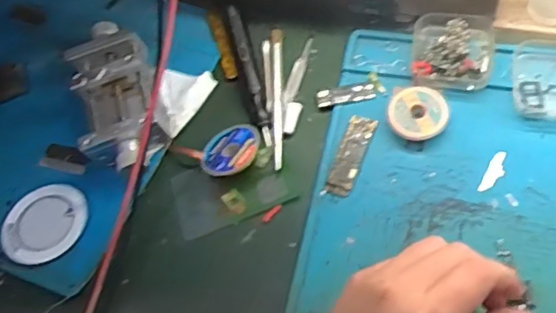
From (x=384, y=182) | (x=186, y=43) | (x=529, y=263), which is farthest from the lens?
(x=186, y=43)

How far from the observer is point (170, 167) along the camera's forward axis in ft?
1.46

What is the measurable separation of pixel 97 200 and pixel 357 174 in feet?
0.61

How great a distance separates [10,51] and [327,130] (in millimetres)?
286

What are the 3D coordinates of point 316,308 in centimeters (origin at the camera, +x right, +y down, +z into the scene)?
(2.6, 9.7, 37.7)

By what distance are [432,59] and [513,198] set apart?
12.2cm

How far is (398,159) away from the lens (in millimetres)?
408

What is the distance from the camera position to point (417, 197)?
395mm

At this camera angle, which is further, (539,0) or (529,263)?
(539,0)

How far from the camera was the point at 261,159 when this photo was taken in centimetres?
42.8

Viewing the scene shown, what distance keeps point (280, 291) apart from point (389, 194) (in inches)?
3.88

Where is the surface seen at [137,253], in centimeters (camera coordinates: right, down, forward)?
(-9.4, 6.5, 42.0)

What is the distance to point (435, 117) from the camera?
0.41 metres

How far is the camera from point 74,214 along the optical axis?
439 millimetres

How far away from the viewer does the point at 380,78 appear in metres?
0.44

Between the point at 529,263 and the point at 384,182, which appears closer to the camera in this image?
the point at 529,263

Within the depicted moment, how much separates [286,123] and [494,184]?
0.16 meters

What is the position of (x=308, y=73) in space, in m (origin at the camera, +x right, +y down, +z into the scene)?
(0.026, -0.068, 0.459)

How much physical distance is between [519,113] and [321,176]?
0.505 feet

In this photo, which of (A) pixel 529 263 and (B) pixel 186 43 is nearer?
(A) pixel 529 263

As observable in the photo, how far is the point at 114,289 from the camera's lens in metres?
0.41

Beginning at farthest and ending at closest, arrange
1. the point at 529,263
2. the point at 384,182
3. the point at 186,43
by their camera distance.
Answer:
the point at 186,43, the point at 384,182, the point at 529,263

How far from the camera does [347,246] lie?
393mm
